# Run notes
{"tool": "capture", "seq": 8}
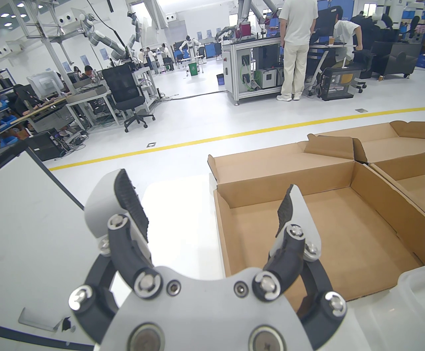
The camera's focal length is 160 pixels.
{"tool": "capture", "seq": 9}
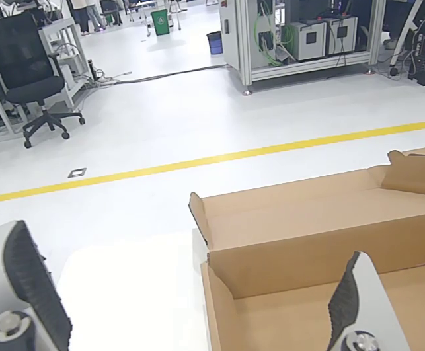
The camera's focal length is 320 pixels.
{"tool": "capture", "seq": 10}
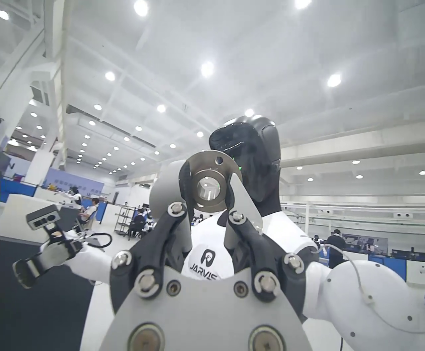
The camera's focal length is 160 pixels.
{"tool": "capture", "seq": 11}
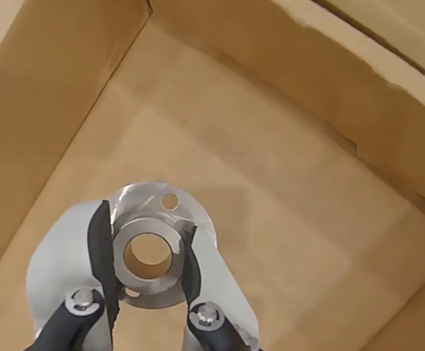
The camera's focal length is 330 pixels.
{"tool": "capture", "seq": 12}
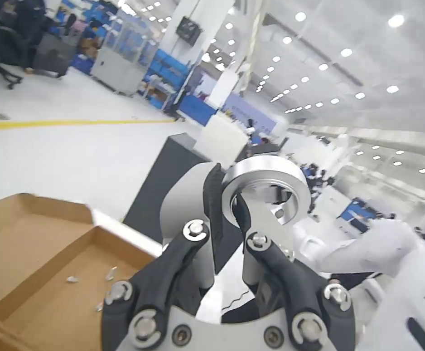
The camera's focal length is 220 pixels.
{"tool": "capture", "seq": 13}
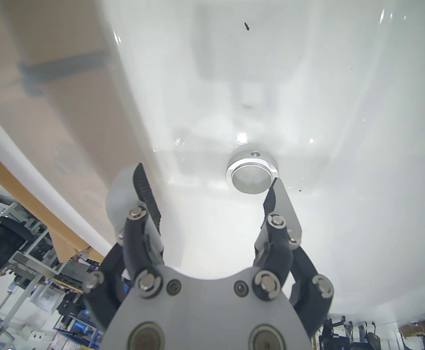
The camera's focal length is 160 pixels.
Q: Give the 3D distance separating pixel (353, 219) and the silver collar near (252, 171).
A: Just about 14 centimeters.
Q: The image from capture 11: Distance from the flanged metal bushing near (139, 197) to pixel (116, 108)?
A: Around 8 centimeters, point to point.
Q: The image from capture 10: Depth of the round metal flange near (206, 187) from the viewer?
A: About 14 centimeters from the camera.
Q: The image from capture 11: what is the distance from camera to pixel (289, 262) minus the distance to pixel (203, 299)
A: My estimate is 9 centimeters.
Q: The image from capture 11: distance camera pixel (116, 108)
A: Looks like 19 centimeters.
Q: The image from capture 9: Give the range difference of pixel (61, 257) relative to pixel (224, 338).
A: Pixel (61, 257) sits 131 centimeters further back.
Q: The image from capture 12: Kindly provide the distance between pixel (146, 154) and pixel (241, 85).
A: Straight line: 536 centimeters.
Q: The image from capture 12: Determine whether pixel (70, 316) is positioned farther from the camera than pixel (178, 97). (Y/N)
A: N.
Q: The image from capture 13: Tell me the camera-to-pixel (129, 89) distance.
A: Roughly 13 centimeters from the viewpoint.
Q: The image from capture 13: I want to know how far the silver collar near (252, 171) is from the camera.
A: Close to 15 centimeters.
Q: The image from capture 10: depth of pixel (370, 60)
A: About 312 centimeters from the camera.
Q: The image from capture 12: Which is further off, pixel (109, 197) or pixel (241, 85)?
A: Pixel (241, 85).
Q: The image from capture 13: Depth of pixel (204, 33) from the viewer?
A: The camera is 10 centimeters from pixel (204, 33).
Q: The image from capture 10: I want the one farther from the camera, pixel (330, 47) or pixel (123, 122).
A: It would be pixel (123, 122).
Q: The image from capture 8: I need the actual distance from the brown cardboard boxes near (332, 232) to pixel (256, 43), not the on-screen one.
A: ~314 centimeters
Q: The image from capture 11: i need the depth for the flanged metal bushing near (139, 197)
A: Roughly 13 centimeters from the viewpoint.
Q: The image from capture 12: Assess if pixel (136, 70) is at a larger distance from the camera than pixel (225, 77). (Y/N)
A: N.
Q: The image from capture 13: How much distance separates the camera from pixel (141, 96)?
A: Around 13 centimeters.
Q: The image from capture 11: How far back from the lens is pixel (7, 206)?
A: Its depth is about 17 centimeters.
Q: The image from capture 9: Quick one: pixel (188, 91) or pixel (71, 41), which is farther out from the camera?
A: The farther one is pixel (71, 41).
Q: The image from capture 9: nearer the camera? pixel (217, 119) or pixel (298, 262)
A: The nearer one is pixel (298, 262).
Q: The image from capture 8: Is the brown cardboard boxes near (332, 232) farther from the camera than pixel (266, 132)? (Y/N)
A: N.
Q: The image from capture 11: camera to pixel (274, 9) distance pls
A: 13 centimeters, roughly.
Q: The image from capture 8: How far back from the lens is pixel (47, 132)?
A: 251 centimeters from the camera.
